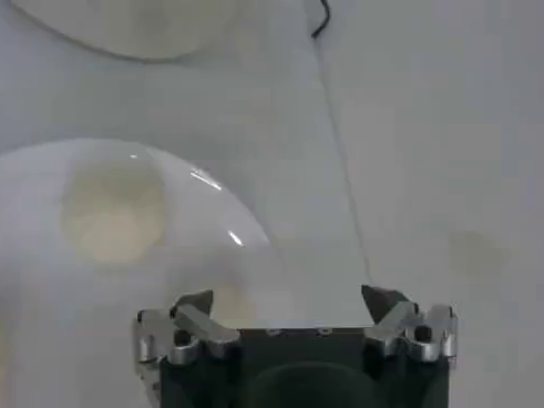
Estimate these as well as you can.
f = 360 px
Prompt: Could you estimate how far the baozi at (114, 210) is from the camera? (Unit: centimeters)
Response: 29.8 cm

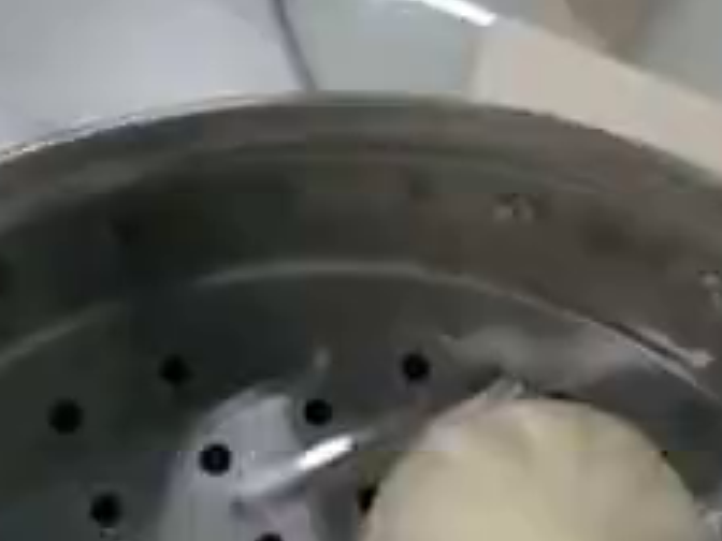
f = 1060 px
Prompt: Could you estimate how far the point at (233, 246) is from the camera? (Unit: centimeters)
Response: 22.8 cm

